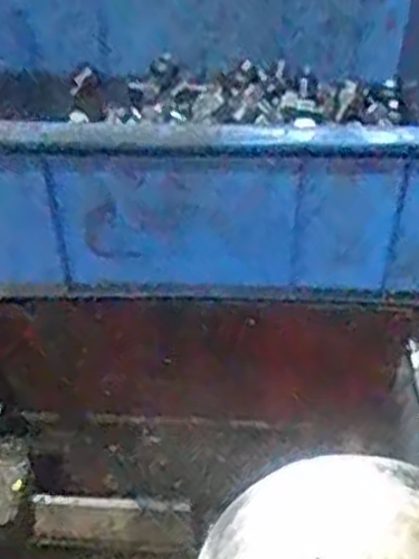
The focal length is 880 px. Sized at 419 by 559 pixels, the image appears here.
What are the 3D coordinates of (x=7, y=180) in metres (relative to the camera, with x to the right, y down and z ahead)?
(-0.125, -0.060, 0.556)

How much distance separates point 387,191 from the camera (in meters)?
0.562

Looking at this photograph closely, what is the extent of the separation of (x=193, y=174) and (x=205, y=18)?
307 mm

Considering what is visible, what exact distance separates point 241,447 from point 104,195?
0.276 metres

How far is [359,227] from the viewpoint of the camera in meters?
0.587

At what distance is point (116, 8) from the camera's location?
0.817m

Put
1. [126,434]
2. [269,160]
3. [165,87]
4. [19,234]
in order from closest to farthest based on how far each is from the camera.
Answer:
[269,160] → [19,234] → [126,434] → [165,87]

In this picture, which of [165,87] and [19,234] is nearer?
[19,234]

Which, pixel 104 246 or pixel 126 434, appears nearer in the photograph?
pixel 104 246

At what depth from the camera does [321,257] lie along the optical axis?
612 mm

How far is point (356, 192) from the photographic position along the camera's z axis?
1.841 ft

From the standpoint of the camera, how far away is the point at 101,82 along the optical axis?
0.824 m

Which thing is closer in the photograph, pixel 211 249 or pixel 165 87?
pixel 211 249

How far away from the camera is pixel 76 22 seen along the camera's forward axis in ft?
2.705

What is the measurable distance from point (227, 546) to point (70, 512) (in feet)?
0.354

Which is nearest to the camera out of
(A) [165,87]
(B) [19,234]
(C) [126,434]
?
(B) [19,234]

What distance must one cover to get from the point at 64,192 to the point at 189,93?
0.786 feet

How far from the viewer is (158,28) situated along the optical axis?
83.4cm

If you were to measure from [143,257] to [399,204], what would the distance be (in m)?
0.181

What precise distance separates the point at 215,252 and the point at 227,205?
0.163 feet

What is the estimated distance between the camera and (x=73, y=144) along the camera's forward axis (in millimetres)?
542

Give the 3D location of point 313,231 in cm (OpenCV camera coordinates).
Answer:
(7.0, -3.1, 59.1)

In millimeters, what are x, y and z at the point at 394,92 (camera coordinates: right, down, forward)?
(168, -169, 808)
